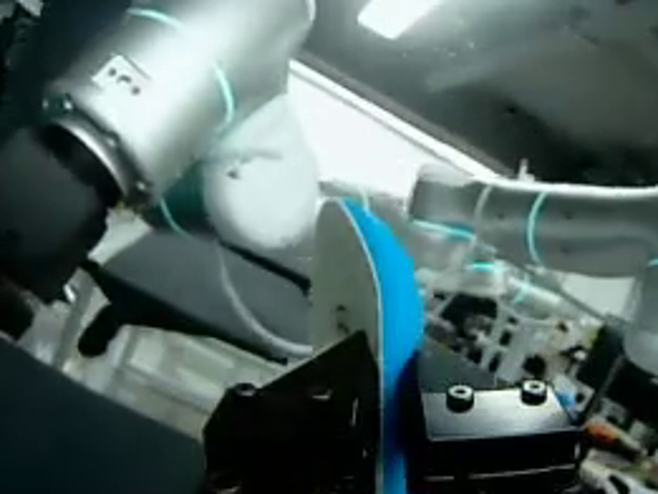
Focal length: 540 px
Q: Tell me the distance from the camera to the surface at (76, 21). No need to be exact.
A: It's roughly 1.61 metres from the lens.
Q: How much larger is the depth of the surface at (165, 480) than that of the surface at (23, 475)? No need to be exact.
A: Close to 0.16 metres.
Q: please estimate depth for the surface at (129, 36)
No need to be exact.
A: Maybe 0.28 metres.
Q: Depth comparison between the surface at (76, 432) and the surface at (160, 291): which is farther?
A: The farther one is the surface at (160, 291).
